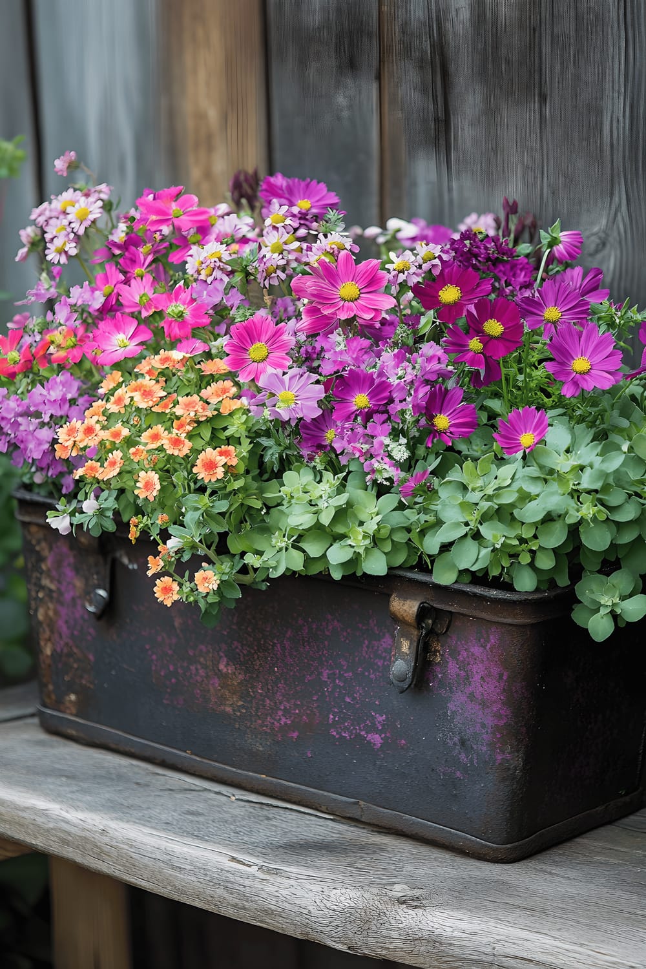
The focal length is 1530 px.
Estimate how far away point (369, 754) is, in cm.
110.3
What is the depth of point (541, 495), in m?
1.00
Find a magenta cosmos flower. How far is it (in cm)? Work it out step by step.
Pixel: (343, 292)
Endpoints: (296, 294), (384, 285)
Size in pixels = sqrt((384 - 296)^2 + (294 - 285)^2) = 88 px
Real size ≈ 6.2 cm
Distance = focal length * real size / size in pixels = 1530 * 6.2 / 88 = 107.8 cm
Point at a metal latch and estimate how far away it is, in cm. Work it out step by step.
Pixel: (415, 637)
Endpoints: (403, 692), (421, 602)
Size in pixels = sqrt((421 - 403)^2 + (692 - 602)^2) = 92 px
Real size ≈ 6.3 cm
Distance = focal length * real size / size in pixels = 1530 * 6.3 / 92 = 104.8 cm
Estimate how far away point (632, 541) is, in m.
1.03
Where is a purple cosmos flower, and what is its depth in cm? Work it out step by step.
Pixel: (584, 358)
Endpoints: (551, 341), (620, 379)
Size in pixels = sqrt((620 - 551)^2 + (379 - 341)^2) = 79 px
Real size ≈ 5.3 cm
Distance = focal length * real size / size in pixels = 1530 * 5.3 / 79 = 102.6 cm
